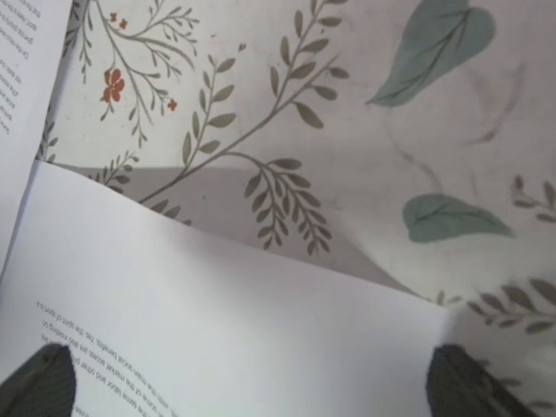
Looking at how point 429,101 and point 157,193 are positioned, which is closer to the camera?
point 429,101

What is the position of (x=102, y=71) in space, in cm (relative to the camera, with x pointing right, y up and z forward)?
(-7.1, 5.3, 15.2)

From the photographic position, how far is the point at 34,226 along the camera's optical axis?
185mm

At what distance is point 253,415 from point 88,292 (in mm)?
84

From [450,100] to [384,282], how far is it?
0.047m

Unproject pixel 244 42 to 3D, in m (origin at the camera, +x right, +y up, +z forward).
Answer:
(-0.011, 0.050, 0.120)

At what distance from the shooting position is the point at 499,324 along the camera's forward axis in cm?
10.0

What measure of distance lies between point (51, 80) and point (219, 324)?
125 mm

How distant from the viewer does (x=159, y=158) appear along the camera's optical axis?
0.143m

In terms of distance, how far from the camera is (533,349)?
97 mm

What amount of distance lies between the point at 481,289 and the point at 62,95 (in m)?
0.170

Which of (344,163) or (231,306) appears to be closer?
(344,163)

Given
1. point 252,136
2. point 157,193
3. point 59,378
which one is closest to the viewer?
point 59,378

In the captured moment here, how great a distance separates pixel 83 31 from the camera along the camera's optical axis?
0.156 metres

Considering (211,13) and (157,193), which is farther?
(157,193)

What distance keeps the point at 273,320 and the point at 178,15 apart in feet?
0.331

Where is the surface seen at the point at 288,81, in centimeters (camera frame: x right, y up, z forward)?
(0.3, 3.6, 11.5)

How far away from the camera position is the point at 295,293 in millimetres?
124

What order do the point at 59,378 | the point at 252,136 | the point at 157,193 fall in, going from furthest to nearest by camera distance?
the point at 157,193
the point at 252,136
the point at 59,378

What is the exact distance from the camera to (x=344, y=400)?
0.121 meters

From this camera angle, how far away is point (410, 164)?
0.103 m

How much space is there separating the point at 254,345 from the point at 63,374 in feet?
0.186

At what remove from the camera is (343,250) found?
11.5 centimetres
